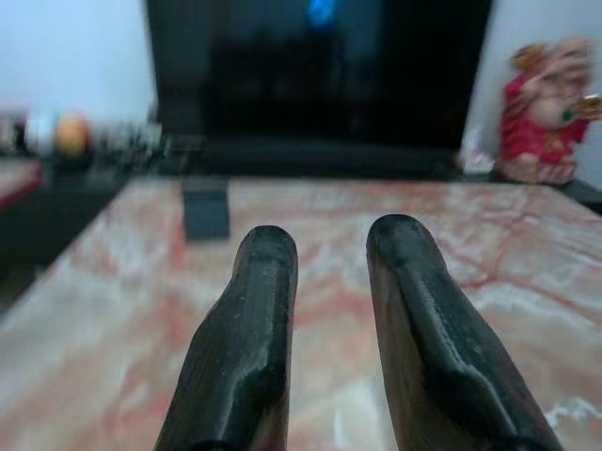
Of the two, the surface at (125, 394) and the surface at (581, 289), which one is farther back? Tell me briefly. Answer: the surface at (581, 289)
Of the two, the surface at (560, 63) and the surface at (72, 274), which one is farther back? Tell me briefly. Answer: the surface at (560, 63)
Of the two, the surface at (557, 427) and the surface at (264, 314), which one is farther back? Tell me briefly. Answer: the surface at (557, 427)
Is the separation between the surface at (160, 393) and the camera under 0.1 meters? True or false? Answer: false
Estimate the distance that separates the surface at (160, 393) and the surface at (125, 394). Tell me briefly. Answer: roughly 0.028 meters
How much is the distance from the surface at (581, 289) to the surface at (557, 427)? Tell me briefly. Answer: It's about 0.232 meters.
